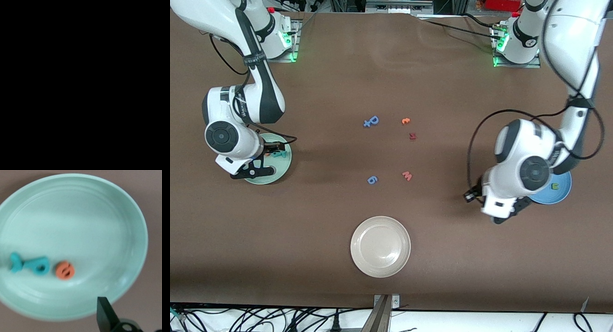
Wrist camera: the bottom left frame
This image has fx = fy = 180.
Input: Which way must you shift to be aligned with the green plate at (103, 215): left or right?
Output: right
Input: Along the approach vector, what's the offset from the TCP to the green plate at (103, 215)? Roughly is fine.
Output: 0.06 meters
